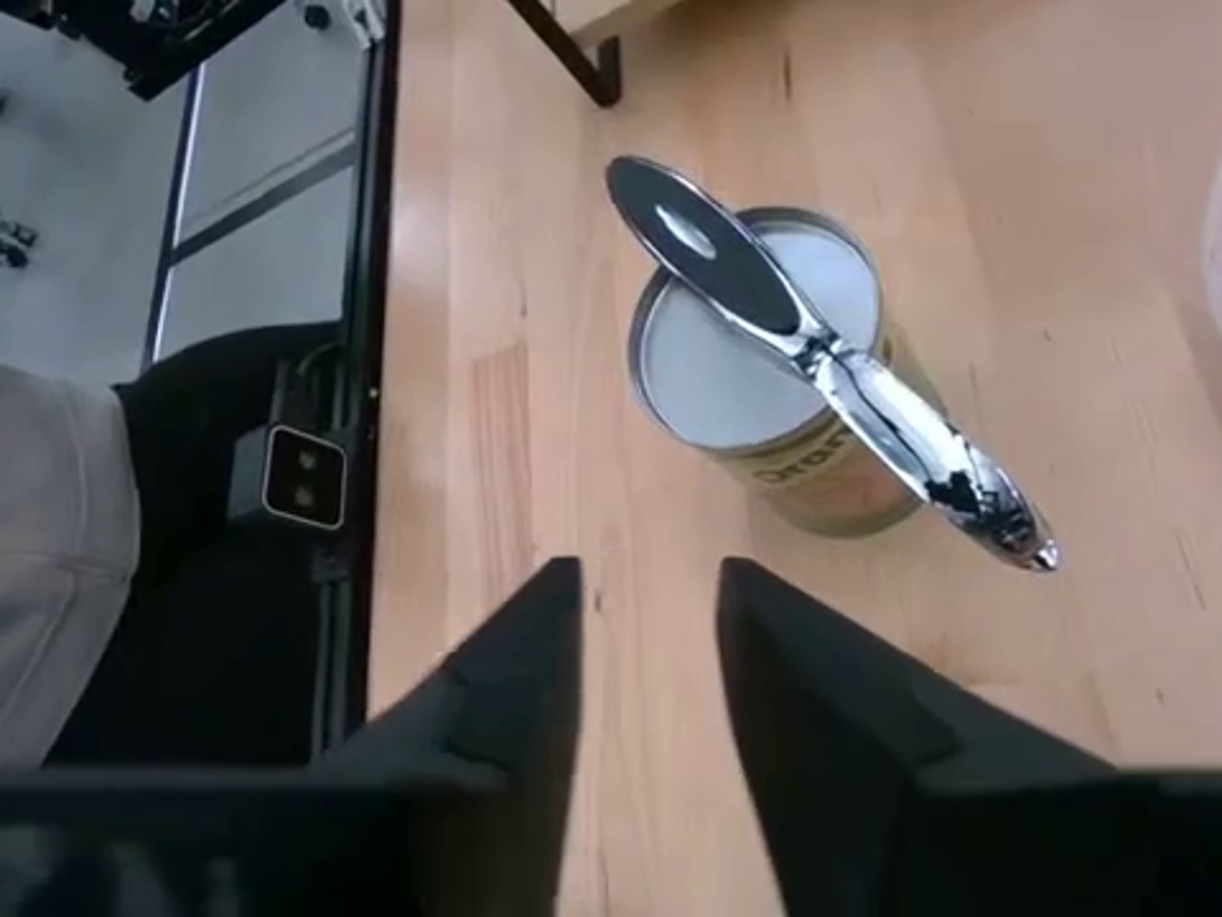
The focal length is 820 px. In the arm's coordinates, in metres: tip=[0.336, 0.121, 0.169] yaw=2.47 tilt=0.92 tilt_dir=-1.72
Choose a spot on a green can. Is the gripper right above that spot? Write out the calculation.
Green can: pixel (775, 383)
Spot straight below the gripper: (949, 714)
Error right in the picture ~ -0.007 m
Error up in the picture ~ 0.065 m
Picture right, in the arm's axes = (cos(yaw), sin(yaw)) = (cos(2.47), sin(2.47)) = (-0.783, 0.622)
Picture up, in the arm's axes = (-sin(yaw), cos(yaw)) = (-0.622, -0.783)
Move = error right * picture right + error up * picture up = -0.007 * (-0.783, 0.622) + 0.065 * (-0.622, -0.783) = (-0.035, -0.055) m
New position = tip + move = (0.336, 0.121) + (-0.035, -0.055) = (0.301, 0.066) m
Distance to move = sqrt((-0.035)**2 + (-0.055)**2) = 0.065 m
Lined up (within 0.02 m)? 0.065 >= 0.02, so no
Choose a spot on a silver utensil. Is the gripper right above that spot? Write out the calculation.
Silver utensil: pixel (843, 383)
Spot straight below the gripper: (949, 714)
Error right in the picture ~ 0.010 m, ignoring height (the point only appears left of the landing spot because of the viewpoint)
Error up in the picture ~ 0.058 m
Picture right, in the arm's axes = (cos(yaw), sin(yaw)) = (cos(2.47), sin(2.47)) = (-0.783, 0.622)
Picture up, in the arm's axes = (-sin(yaw), cos(yaw)) = (-0.622, -0.783)
Move = error right * picture right + error up * picture up = 0.010 * (-0.783, 0.622) + 0.058 * (-0.622, -0.783) = (-0.044, -0.039) m
New position = tip + move = (0.336, 0.121) + (-0.044, -0.039) = (0.292, 0.082) m
Distance to move = sqrt((-0.044)**2 + (-0.039)**2) = 0.059 m
Lined up (within 0.02 m)? 0.059 >= 0.02, so no
